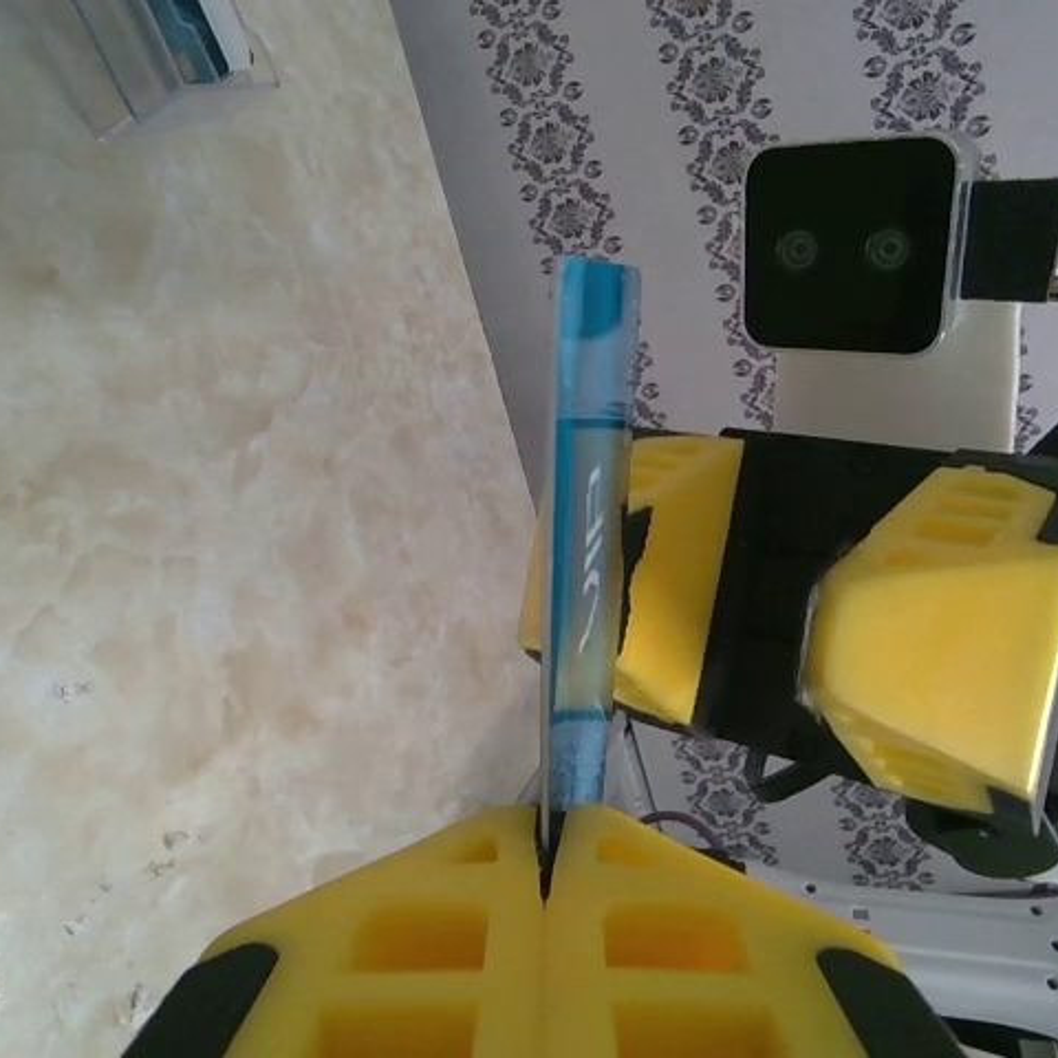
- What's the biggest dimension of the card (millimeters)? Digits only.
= 51
